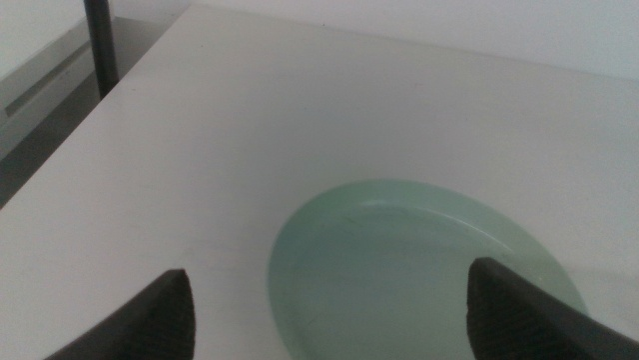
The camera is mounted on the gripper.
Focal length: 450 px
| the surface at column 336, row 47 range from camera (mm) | 555 |
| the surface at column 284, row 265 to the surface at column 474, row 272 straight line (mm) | 175 |
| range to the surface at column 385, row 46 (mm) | 580 |
